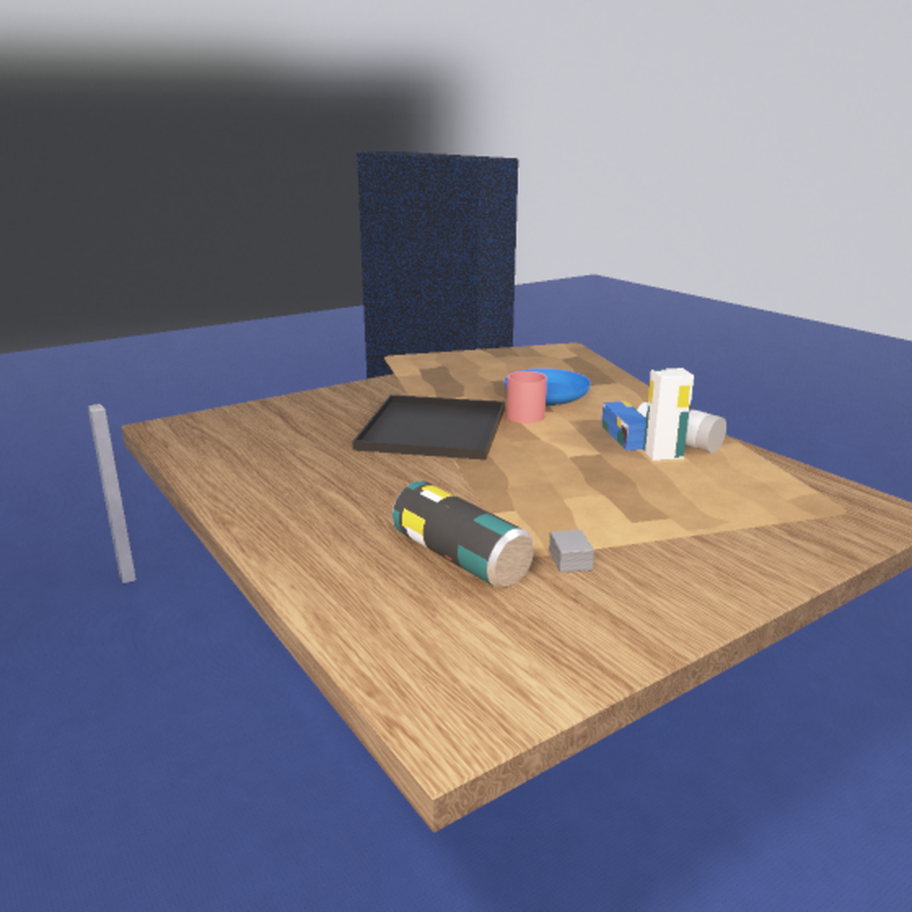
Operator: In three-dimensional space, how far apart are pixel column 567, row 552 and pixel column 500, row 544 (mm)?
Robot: ~73 mm
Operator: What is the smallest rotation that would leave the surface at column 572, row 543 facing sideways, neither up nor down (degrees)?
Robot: ~89 deg
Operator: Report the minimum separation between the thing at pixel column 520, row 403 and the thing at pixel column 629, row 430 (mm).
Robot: ~75 mm
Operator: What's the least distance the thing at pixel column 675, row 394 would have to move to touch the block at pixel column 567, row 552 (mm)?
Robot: ~234 mm
